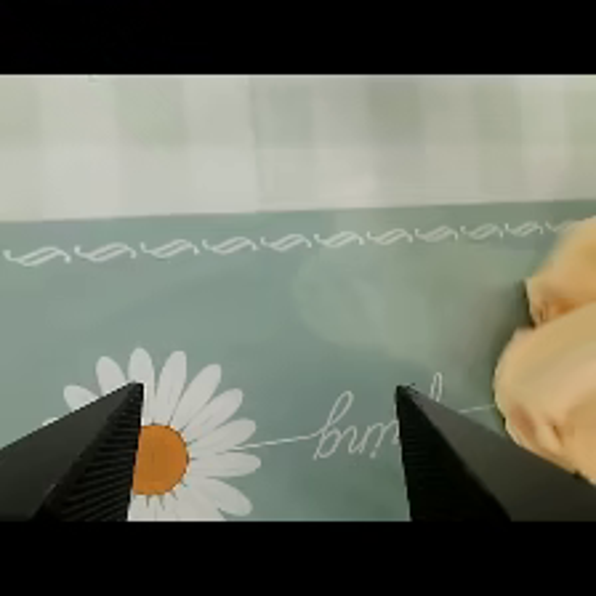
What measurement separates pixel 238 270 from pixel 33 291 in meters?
0.11

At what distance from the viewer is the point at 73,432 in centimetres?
9.7

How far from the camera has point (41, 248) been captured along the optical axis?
0.33m

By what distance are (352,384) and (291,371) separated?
0.132ft

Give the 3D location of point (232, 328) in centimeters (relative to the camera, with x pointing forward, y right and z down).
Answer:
(36.5, -2.6, 1.2)

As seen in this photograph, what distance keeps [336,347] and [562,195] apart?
0.20m

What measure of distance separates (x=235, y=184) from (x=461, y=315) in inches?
6.66

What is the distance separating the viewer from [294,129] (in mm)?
385

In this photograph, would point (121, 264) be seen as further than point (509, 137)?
No

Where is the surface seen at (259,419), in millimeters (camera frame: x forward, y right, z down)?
(366, -11, 63)

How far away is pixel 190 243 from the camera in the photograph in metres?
0.36

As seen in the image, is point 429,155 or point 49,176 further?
point 429,155

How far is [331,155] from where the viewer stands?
1.288 ft

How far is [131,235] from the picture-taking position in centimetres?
35.0

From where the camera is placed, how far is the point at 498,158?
433 mm

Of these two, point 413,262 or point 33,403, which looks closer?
point 33,403

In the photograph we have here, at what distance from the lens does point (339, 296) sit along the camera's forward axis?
38.9 centimetres

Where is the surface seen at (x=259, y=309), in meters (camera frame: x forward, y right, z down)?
(0.371, -0.011, 0.001)

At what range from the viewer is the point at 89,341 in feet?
1.11

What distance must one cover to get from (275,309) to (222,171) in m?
0.09

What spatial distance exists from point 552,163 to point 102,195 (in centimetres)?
30.7
